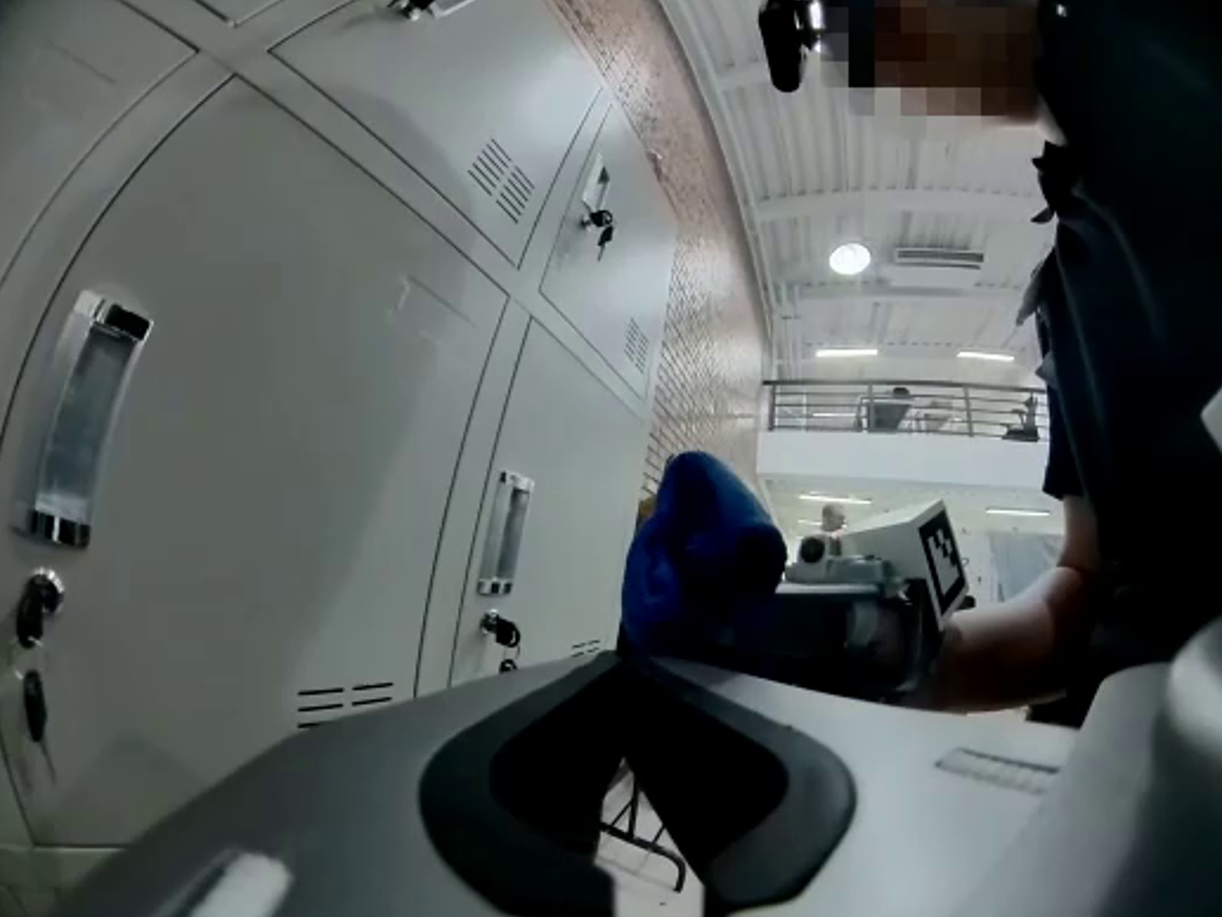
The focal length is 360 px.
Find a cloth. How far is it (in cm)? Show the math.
Position in the image: (698, 558)
Edge pixels: (634, 535), (767, 597)
Size in the image = sqrt((767 - 634)**2 + (597 - 535)**2) = 147 px
Real size ~ 5.1 cm
Depth = focal length * real size / size in the image = 360 * 5.1 / 147 = 12.5 cm
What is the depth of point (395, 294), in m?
0.194
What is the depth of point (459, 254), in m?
0.232
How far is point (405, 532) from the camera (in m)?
0.217
